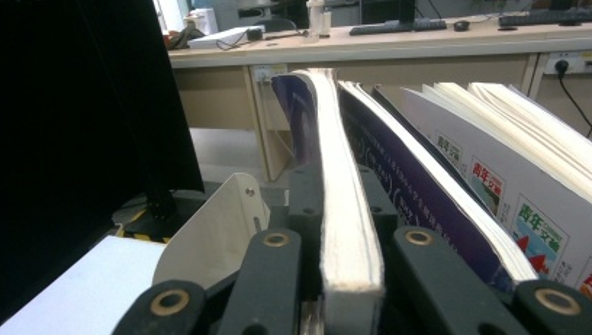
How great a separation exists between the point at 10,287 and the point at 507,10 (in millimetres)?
2413

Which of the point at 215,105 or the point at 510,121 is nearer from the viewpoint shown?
the point at 510,121

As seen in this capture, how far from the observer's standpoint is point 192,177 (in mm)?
1539

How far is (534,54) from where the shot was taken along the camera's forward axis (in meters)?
1.15

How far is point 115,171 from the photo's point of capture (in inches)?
56.88

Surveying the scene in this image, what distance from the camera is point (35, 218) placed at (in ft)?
3.77

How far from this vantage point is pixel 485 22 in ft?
4.57

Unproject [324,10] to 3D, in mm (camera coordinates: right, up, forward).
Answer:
(141, 779, 1560)

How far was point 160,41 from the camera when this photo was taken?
1.23 m

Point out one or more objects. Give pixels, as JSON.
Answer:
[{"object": "white page block", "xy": [346, 211]}]

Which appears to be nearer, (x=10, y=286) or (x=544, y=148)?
(x=544, y=148)

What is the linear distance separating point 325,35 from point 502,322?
1.68 meters

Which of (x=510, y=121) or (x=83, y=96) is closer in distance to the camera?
(x=510, y=121)

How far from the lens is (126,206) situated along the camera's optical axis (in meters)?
1.55

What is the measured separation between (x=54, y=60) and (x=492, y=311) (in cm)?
147.7

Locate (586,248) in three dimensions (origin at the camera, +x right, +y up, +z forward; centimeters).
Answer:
(8.6, -2.4, 9.2)

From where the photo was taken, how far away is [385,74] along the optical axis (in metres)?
1.33

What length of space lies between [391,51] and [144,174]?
1215 millimetres
